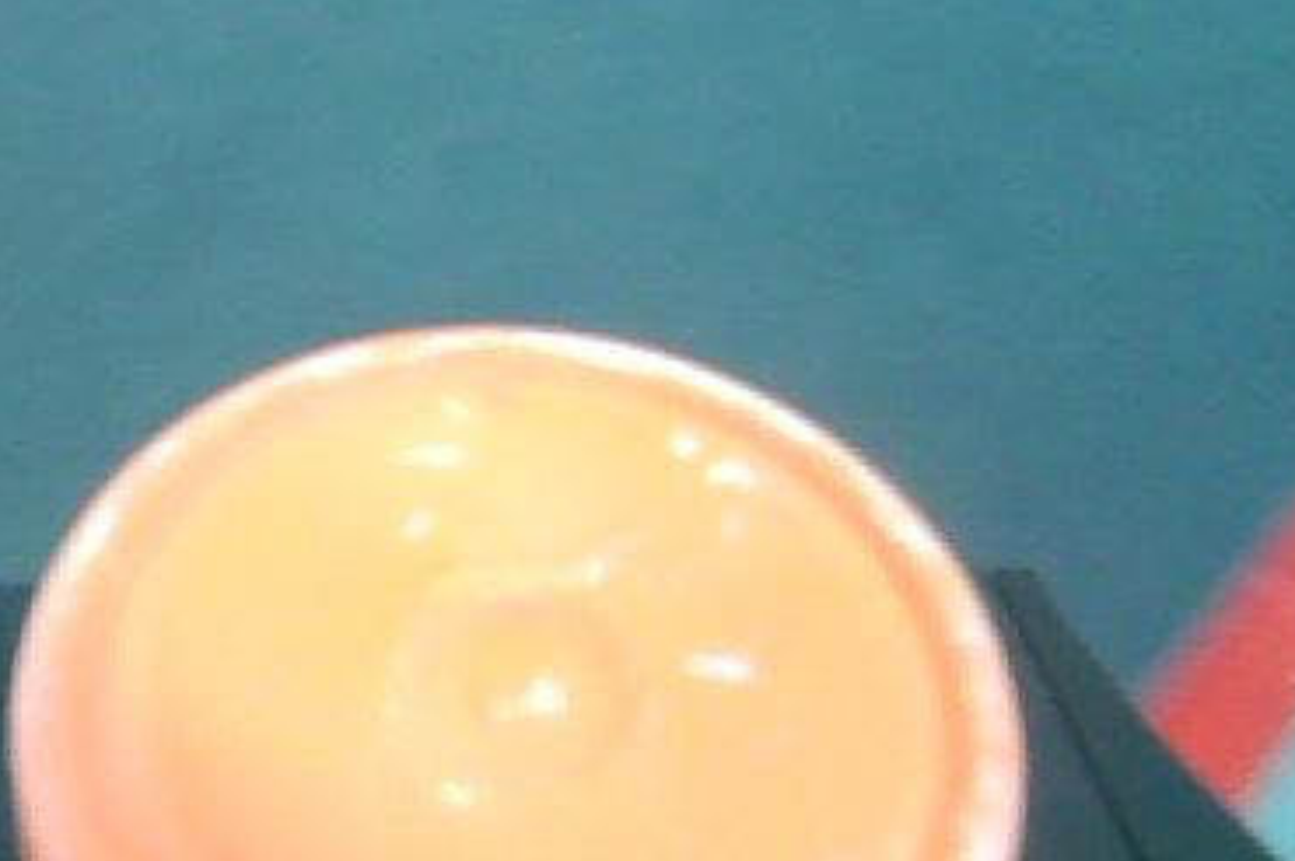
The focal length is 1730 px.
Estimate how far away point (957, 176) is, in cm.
58.4
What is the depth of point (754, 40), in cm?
62.9
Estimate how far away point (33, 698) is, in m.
0.08
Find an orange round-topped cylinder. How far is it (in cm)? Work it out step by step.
Location: (516, 729)
Opposite edges: (12, 721), (1016, 721)
Size in pixels = 1016 - 12 = 1004 px
True size ≈ 4.8 cm
Distance = focal length × true size / size in pixels = 1730 × 4.8 / 1004 = 8.3 cm
